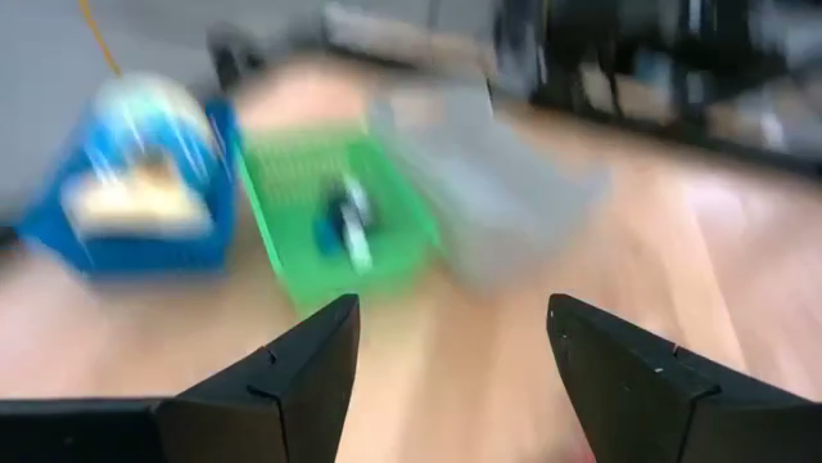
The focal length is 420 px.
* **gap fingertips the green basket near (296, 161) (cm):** 28.9
